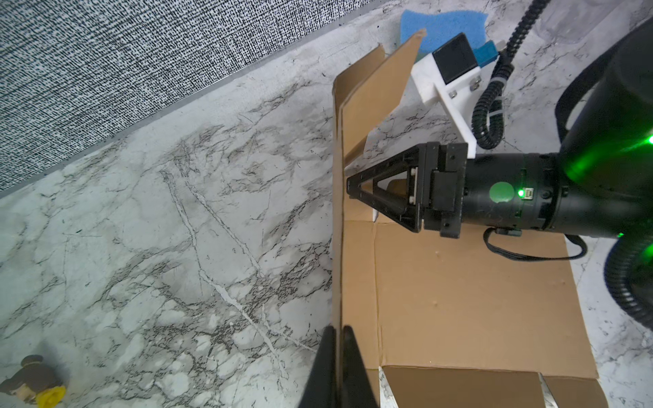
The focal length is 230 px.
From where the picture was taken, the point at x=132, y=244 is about 30 centimeters away.
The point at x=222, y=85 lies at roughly 35 centimeters from the camera.
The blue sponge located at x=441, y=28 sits 30 centimeters from the camera.
